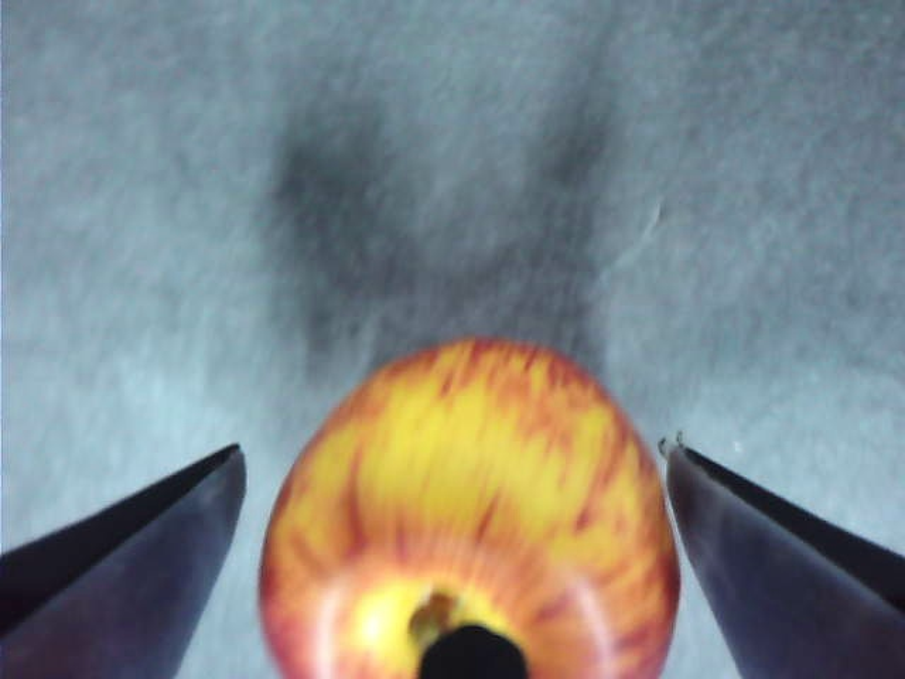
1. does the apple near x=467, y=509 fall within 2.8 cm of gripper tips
No.
